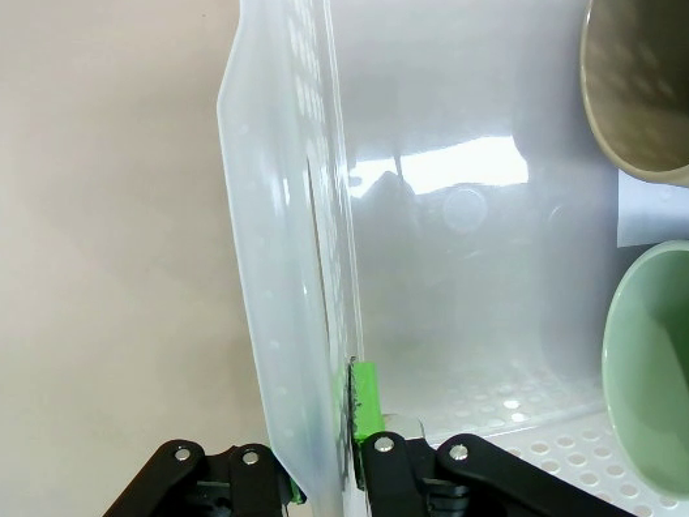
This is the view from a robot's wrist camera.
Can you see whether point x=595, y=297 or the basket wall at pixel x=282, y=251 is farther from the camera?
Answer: point x=595, y=297
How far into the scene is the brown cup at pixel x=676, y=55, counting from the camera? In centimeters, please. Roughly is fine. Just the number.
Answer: 14
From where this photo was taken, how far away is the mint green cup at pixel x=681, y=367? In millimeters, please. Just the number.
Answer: 160
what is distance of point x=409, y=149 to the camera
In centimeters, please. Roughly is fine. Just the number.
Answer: 15
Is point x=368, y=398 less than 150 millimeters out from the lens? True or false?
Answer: true
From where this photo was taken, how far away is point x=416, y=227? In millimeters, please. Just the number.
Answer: 161
